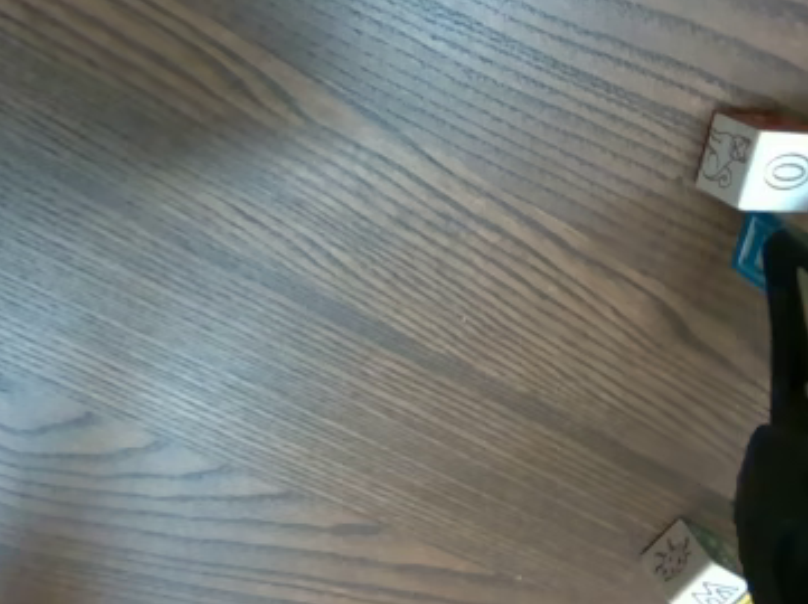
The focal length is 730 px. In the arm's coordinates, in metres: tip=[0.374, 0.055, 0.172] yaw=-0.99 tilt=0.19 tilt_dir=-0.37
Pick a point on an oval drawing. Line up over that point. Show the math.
Oval drawing: at (786, 171)
Spot straight below the gripper: (268, 132)
Error right in the picture ≈ 0.186 m
Error up in the picture ≈ -0.011 m
Picture right, in the arm's axes = (cos(yaw), sin(yaw)) = (cos(-0.99), sin(-0.99)) = (0.549, -0.836)
Picture up, in the arm's axes = (-sin(yaw), cos(yaw)) = (0.836, 0.549)
Move = error right × picture right + error up × picture up = 0.186 × (0.549, -0.836) + (-0.011) × (0.836, 0.549) = (0.093, -0.162) m
New position = tip + move = (0.374, 0.055) + (0.093, -0.162) = (0.467, -0.107) m
Length of the move = √(0.093² + (-0.162)²) = 0.187 m
Already lined up (within 0.02 m)? 0.187 ≥ 0.02, so no
